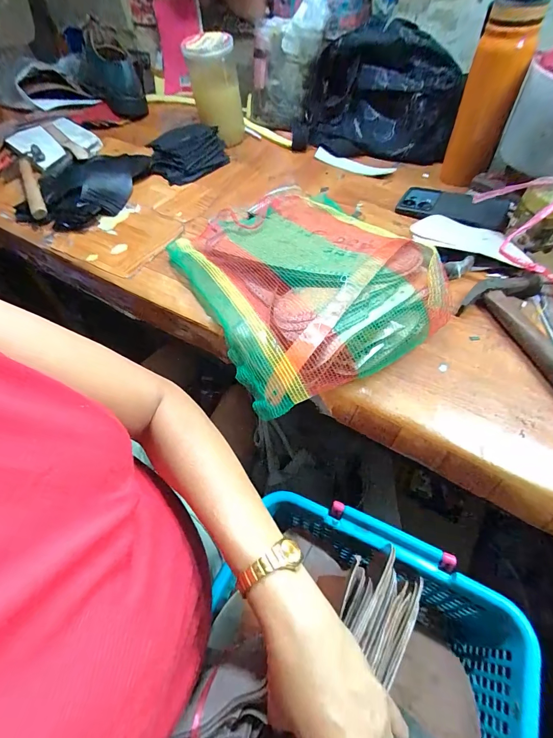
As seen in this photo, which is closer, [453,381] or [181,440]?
[181,440]

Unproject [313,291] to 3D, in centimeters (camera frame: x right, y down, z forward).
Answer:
(4.6, -9.6, 42.5)

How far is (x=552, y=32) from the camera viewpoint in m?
0.578

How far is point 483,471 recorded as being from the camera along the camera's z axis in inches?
13.37

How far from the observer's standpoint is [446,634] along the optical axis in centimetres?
44.5

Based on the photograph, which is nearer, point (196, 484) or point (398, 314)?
point (196, 484)

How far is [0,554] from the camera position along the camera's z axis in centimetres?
15.7

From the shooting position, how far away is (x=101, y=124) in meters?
0.893

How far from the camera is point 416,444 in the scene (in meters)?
0.363

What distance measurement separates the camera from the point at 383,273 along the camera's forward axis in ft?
1.314

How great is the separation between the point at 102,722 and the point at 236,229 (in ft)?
1.754

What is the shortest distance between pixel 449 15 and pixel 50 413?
3.257ft

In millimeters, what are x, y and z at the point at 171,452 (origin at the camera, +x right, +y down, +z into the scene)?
(-92, 73, 296)

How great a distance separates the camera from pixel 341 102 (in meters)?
0.738

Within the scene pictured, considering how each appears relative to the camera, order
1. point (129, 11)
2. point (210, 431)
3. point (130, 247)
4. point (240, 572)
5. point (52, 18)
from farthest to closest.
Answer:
point (52, 18) → point (129, 11) → point (130, 247) → point (210, 431) → point (240, 572)

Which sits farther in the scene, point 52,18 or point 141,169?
point 52,18

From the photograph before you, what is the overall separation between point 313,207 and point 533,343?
1.215ft

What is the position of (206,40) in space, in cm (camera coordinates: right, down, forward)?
(-14.1, -65.9, 68.3)

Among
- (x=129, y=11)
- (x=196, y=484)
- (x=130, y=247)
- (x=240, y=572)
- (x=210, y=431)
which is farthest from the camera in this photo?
(x=129, y=11)

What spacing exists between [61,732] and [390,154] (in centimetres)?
86.8

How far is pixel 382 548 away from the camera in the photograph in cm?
39.3

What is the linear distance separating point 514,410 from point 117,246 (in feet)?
1.980

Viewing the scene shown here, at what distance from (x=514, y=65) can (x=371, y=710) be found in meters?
0.820
